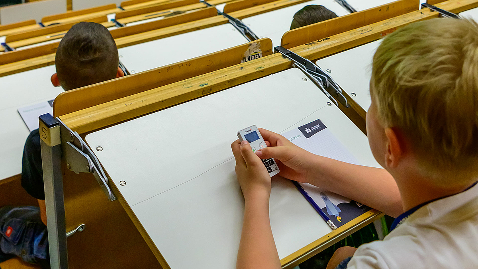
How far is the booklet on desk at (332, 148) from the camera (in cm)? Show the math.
Edges: (299, 126), (351, 219)
Actual span ≈ 30.5 cm
Apparent span = √((351 - 299)² + (219 - 126)²) = 107 px
Focal length ≈ 390 px
Depth = focal length · actual span / apparent span = 390 · 30.5 / 107 = 111.2 cm
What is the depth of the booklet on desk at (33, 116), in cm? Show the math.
Edges: (17, 110), (53, 101)
Actual span ≈ 14.8 cm
Apparent span = √((53 - 17)² + (110 - 101)²) = 37 px
Depth = focal length · actual span / apparent span = 390 · 14.8 / 37 = 156.0 cm
